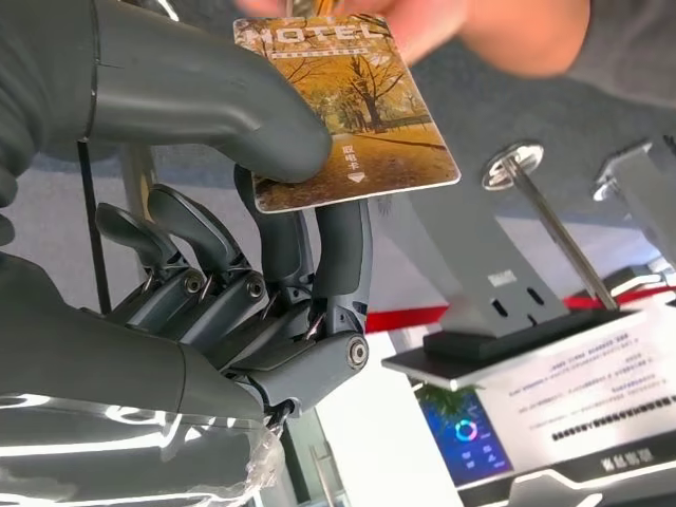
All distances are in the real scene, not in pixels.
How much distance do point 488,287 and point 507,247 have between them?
127mm

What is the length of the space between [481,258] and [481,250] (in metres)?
0.02

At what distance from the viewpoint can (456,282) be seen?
990 millimetres

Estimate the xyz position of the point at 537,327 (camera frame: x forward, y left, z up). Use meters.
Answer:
(0.938, -0.404, -0.152)

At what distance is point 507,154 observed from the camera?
2214 mm

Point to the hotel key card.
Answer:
(346, 100)

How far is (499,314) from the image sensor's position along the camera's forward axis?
954 mm

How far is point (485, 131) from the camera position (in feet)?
6.54

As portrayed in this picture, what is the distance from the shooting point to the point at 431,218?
41.92 inches

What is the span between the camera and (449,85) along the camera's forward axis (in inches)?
65.13

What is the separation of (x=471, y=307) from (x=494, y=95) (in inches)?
44.88

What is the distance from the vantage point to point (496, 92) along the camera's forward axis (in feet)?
5.84

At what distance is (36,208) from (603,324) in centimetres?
153.4

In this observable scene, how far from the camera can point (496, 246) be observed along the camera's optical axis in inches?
41.42

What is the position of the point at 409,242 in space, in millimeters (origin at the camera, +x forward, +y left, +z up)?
(1130, -174, 27)
